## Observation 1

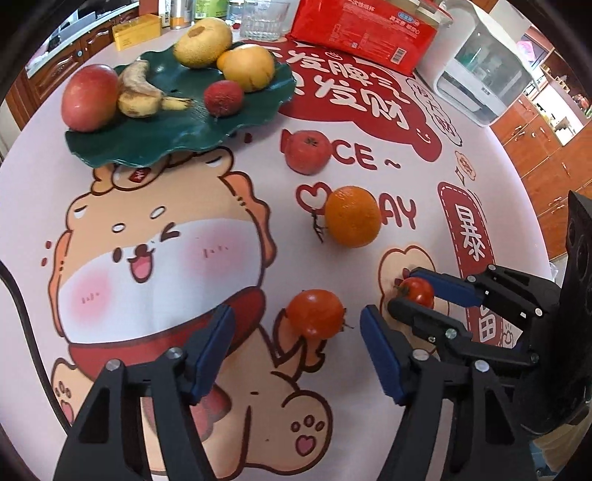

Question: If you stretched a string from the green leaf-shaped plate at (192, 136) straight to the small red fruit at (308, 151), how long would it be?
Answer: 3.5 inches.

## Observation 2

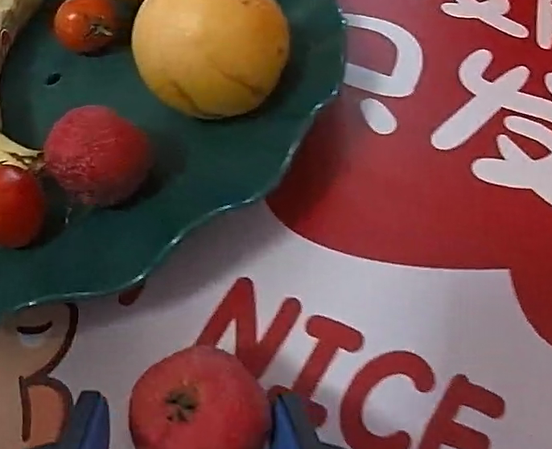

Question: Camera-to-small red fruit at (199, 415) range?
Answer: 4.0 inches.

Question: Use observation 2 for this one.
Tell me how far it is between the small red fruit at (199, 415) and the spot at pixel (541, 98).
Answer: 7.2 inches.

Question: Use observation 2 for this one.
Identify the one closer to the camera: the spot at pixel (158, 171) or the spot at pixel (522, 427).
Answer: The spot at pixel (522, 427).

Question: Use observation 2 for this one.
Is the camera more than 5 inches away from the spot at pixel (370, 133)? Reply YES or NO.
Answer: YES.

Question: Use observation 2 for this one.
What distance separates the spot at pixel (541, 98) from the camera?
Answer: 7.3 inches.

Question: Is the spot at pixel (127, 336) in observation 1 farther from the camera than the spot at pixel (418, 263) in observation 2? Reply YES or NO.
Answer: NO.

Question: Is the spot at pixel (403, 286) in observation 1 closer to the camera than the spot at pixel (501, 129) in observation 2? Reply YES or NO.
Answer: YES.

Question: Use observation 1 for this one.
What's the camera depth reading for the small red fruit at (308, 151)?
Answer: 5.8 inches.

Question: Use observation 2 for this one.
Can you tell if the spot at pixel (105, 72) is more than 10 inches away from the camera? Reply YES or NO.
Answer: NO.

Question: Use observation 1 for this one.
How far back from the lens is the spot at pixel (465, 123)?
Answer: 14.2 inches.

